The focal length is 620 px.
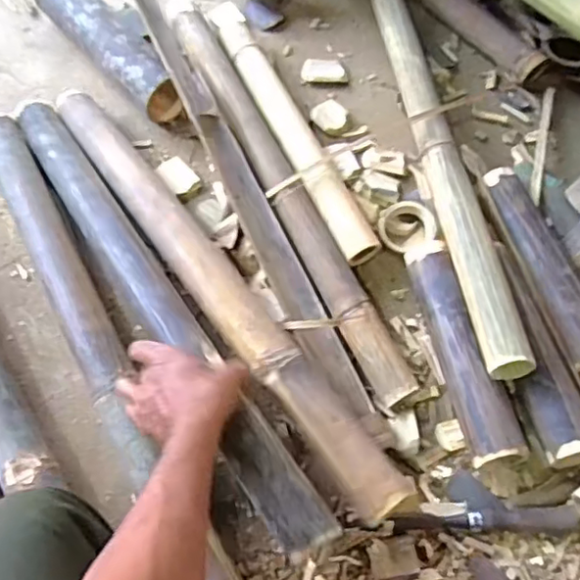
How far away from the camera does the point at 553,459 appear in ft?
2.087

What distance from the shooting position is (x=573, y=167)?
34.68 inches

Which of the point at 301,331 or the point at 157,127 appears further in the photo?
the point at 157,127

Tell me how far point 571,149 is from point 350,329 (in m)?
0.460

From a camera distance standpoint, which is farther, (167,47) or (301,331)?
(167,47)

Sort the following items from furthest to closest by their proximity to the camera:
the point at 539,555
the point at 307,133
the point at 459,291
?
the point at 307,133, the point at 459,291, the point at 539,555

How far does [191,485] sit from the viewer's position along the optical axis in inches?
17.67

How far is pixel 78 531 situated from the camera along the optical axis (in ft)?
1.378

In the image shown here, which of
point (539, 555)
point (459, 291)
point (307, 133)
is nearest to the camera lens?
point (539, 555)

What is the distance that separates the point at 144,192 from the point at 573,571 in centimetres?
62.0

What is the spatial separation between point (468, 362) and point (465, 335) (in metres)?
0.030

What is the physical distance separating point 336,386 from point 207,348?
0.508 ft

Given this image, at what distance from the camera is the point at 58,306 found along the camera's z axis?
0.693 metres

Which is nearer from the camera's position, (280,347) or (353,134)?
(280,347)

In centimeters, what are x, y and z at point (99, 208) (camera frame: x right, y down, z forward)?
(-22.2, -9.5, 73.0)

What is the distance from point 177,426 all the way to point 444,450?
1.037ft

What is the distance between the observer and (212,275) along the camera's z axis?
692 mm

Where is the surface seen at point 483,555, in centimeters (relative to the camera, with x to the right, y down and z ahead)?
(19.6, 26.9, 62.6)

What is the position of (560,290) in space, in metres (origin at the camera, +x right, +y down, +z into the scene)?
(0.309, 0.001, 0.707)

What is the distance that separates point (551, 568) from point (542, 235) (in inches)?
14.37

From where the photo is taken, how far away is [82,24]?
0.861m

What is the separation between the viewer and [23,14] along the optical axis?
3.115 ft

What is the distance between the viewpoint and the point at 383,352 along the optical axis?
0.684 meters
